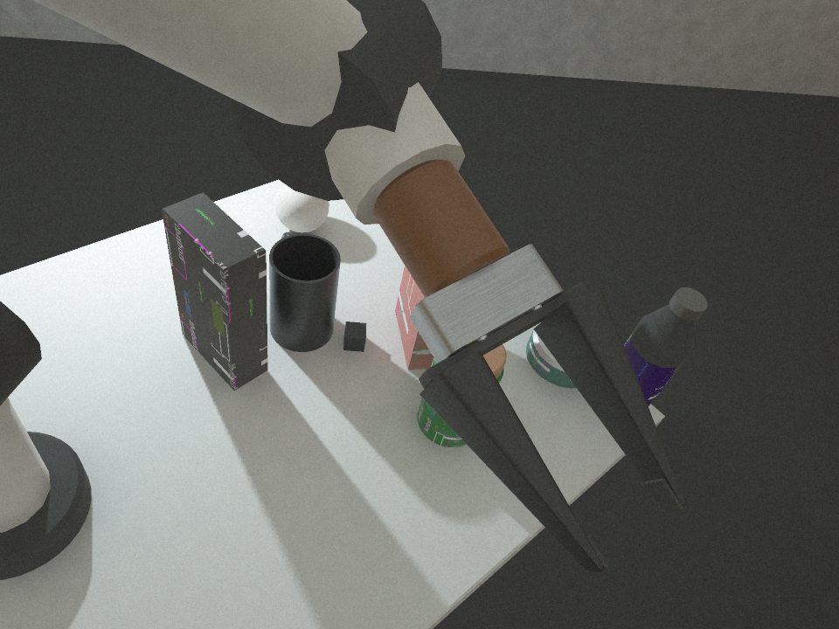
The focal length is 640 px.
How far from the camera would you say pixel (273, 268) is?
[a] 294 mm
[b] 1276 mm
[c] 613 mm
[c]
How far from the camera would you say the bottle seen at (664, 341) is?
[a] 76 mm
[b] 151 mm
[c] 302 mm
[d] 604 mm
[d]
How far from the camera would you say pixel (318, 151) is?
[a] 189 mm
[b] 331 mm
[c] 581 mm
[b]
